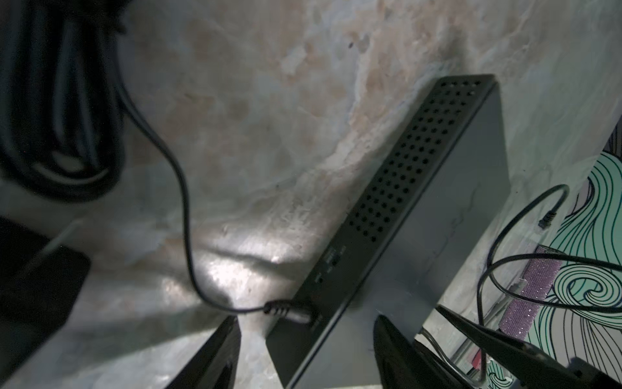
As for the barrel connector @ (286, 311) and point (214, 153), the farther away is the barrel connector @ (286, 311).
The thin lead @ (183, 188) appears at a camera distance of 0.070 m.
The range from the camera to point (258, 267) is 0.096 m.
Point (166, 312) appears at a camera distance of 0.082 m.
The segment joining the barrel connector @ (286, 311) and the thin lead @ (183, 188) has a length of 0.062 m.
Point (258, 267) and point (123, 344) sit about 0.052 m from each other.
The z-distance from the camera to point (288, 237) is 0.099 m.
